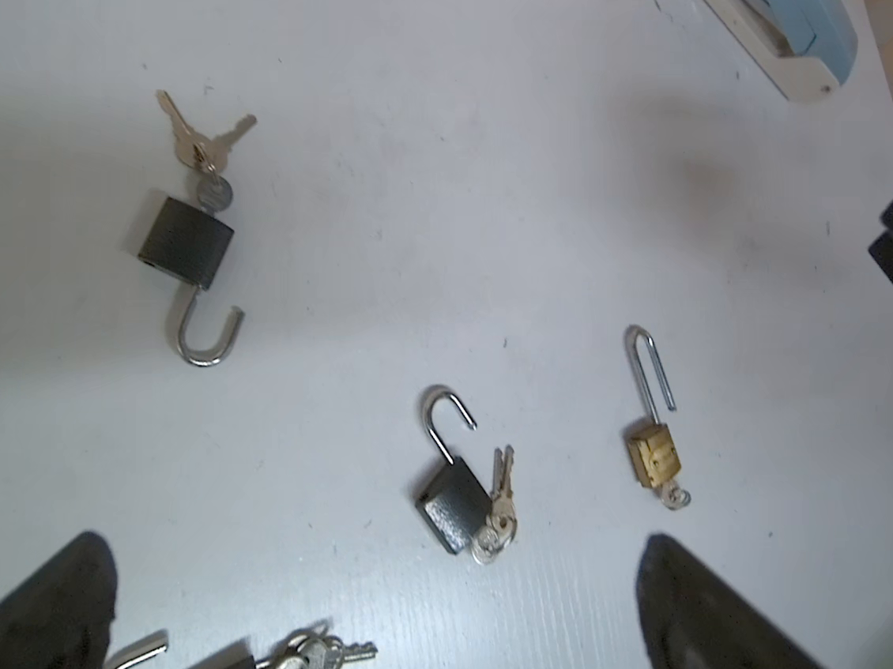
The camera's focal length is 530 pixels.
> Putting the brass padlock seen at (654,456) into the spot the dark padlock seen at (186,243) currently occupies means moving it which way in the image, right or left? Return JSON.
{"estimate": "left"}
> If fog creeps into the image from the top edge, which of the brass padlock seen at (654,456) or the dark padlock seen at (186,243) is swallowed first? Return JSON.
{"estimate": "the dark padlock"}
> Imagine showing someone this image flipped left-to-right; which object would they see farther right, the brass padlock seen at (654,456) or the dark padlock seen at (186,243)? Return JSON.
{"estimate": "the dark padlock"}
